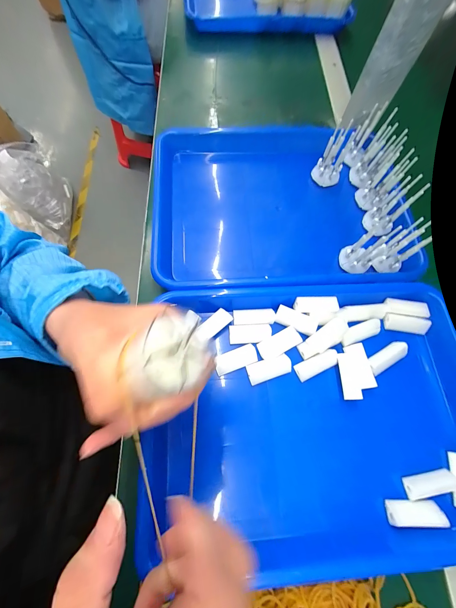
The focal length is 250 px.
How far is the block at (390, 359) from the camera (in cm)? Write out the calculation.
Edge pixels: (370, 368), (407, 344)
Physical size ~ 4.7 cm
Size in the image = sqrt((407 - 370)**2 + (368 - 344)**2) = 44 px
Depth = focal length * physical size / size in the image = 250 * 4.7 / 44 = 26.7 cm
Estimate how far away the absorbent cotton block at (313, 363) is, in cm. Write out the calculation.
Edge pixels: (296, 374), (337, 353)
Physical size ~ 4.9 cm
Size in the image = sqrt((337 - 296)**2 + (374 - 353)**2) = 46 px
Depth = focal length * physical size / size in the image = 250 * 4.9 / 46 = 26.6 cm
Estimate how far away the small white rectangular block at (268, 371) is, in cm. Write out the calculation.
Edge pixels: (248, 377), (291, 361)
Physical size ~ 4.8 cm
Size in the image = sqrt((291 - 248)**2 + (377 - 361)**2) = 46 px
Depth = focal length * physical size / size in the image = 250 * 4.8 / 46 = 26.1 cm
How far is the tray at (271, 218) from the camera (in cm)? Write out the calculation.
Edge pixels: (150, 261), (425, 250)
Physical size ~ 36.7 cm
Size in the image = sqrt((425 - 150)**2 + (261 - 250)**2) = 275 px
Depth = focal length * physical size / size in the image = 250 * 36.7 / 275 = 33.4 cm
